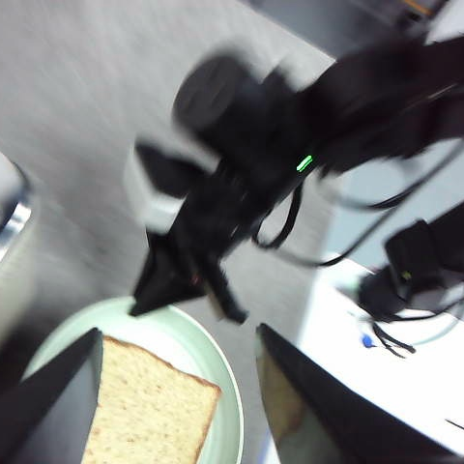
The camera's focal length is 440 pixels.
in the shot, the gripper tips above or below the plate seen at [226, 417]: above
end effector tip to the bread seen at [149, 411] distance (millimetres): 291
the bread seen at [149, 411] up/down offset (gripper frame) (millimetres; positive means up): -209
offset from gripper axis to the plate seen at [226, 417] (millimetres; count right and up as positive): [41, -226]
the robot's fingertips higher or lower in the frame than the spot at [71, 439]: higher
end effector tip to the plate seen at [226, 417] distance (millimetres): 312
